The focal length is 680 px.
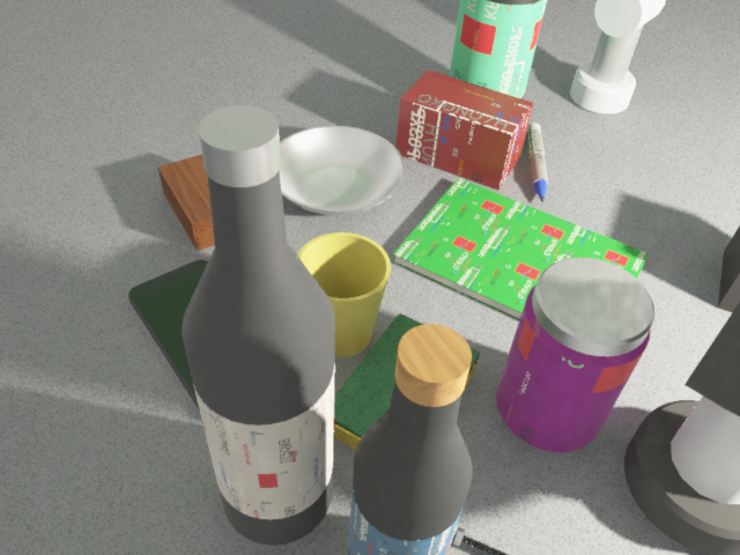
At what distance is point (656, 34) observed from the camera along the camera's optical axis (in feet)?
3.225

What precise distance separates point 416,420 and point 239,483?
0.503 feet

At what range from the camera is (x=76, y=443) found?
49.6 cm

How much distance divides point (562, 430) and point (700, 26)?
793 mm

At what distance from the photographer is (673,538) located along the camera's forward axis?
1.518ft

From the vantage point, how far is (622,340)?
41.6 cm

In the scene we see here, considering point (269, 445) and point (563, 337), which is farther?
point (563, 337)

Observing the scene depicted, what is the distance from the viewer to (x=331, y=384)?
366mm

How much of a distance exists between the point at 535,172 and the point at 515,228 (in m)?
0.090

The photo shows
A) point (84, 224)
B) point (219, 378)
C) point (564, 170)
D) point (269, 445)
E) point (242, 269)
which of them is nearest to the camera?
point (242, 269)

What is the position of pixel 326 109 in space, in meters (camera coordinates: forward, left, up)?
(0.809, 0.051, 0.199)

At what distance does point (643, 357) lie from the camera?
1.888ft

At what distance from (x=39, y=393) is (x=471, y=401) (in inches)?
13.09

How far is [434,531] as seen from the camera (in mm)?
338

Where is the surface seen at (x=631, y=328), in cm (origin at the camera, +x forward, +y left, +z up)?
(42.3, -16.2, -3.2)

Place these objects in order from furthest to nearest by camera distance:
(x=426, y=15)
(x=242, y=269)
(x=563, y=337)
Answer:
(x=426, y=15)
(x=563, y=337)
(x=242, y=269)

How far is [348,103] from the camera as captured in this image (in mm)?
820

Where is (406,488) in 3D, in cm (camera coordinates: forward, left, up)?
(31.7, -1.7, -9.8)

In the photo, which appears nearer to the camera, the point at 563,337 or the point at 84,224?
the point at 563,337

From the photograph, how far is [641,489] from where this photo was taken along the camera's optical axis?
47.2cm

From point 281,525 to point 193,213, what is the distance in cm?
30.6

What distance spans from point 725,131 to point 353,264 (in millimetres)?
537
